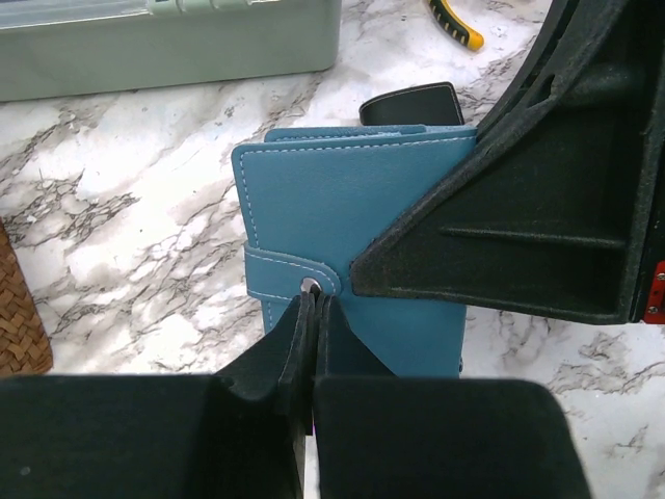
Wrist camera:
> Tell me the distance from the viewpoint to the point at (x=280, y=292). (in m) Roughly is fine.
0.15
> what depth is the point at (x=515, y=229) at
(in m) Roughly is fine.
0.12
> Of the point at (x=581, y=154) and the point at (x=128, y=102), which sits deeper in the scene?
point at (x=128, y=102)
